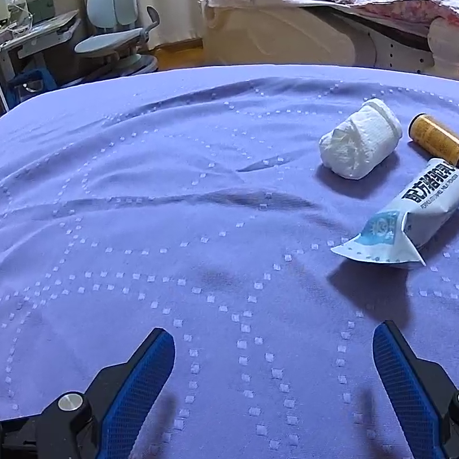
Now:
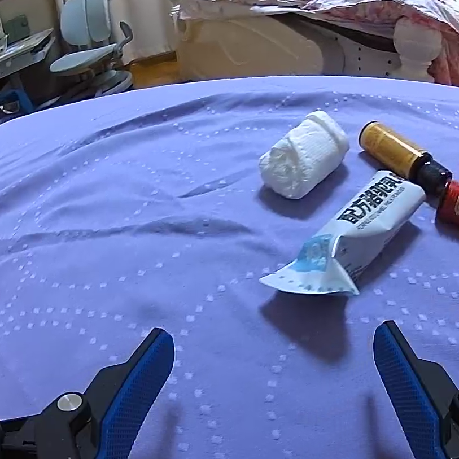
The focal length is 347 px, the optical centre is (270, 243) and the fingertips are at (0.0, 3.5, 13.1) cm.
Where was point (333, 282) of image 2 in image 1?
[401, 254]
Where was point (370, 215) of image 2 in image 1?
[430, 197]
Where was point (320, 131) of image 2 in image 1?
[379, 118]
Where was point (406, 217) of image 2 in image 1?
out of view
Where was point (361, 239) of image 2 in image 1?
[424, 218]
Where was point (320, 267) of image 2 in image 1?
[387, 240]
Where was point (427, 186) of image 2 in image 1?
out of view
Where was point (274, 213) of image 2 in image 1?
[334, 191]
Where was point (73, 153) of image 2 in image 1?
[118, 124]
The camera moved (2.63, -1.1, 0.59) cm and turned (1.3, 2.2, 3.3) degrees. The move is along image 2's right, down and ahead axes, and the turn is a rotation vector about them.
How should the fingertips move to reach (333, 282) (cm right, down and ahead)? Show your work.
Match in image 1: (401, 254)
Lens distortion: too large to triangulate
Depth ≈ 13.8 cm
Right of the camera = (x − centre x) × depth / focal length = (333 − 270) × 13.8 / 347 = 2.5 cm
Down from the camera = (y − centre y) × depth / focal length = (282 − 243) × 13.8 / 347 = 1.6 cm
From the fingertips = (right, down, depth) − fingertips = (2.5, 1.6, 13.8) − (0.0, 3.5, 13.1) = (2.5, -1.9, 0.7) cm
Between the fingers? maybe
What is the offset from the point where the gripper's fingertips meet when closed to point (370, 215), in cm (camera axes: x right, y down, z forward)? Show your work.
Match in image 1: (430, 197)
Lens distortion: too large to triangulate
Depth ≈ 15.9 cm
Right of the camera = (x − centre x) × depth / focal length = (370 − 270) × 15.9 / 347 = 4.6 cm
Down from the camera = (y − centre y) × depth / focal length = (215 − 243) × 15.9 / 347 = -1.3 cm
From the fingertips = (right, down, depth) − fingertips = (4.6, -1.3, 15.9) − (0.0, 3.5, 13.1) = (4.6, -4.8, 2.8) cm
Between the fingers? no
